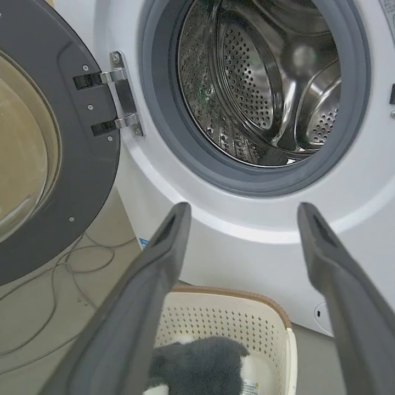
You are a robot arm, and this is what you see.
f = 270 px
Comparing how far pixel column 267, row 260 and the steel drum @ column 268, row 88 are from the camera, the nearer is pixel column 267, row 260.
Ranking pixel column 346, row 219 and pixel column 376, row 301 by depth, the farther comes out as pixel column 346, row 219.
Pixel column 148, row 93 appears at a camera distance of forty-five centimetres.
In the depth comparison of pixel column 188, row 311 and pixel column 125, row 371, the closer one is pixel column 125, row 371.
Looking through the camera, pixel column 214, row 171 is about forty-six centimetres away.
